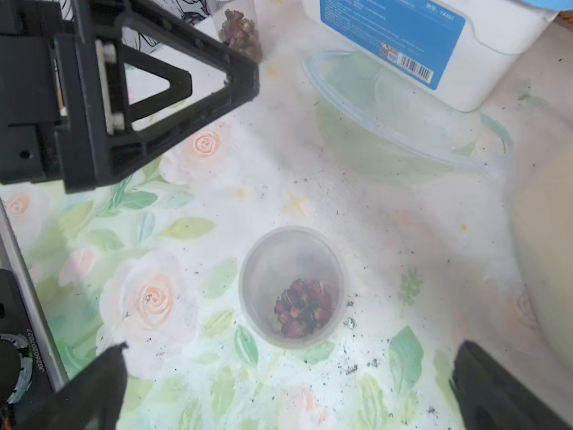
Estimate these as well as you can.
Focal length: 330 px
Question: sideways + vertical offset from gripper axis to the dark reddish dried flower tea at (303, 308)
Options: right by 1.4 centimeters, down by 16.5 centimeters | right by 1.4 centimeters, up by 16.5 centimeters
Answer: right by 1.4 centimeters, down by 16.5 centimeters

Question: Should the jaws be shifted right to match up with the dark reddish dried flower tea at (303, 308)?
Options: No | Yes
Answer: Yes

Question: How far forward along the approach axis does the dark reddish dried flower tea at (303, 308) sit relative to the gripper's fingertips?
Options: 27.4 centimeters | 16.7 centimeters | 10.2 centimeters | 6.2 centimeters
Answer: 16.7 centimeters

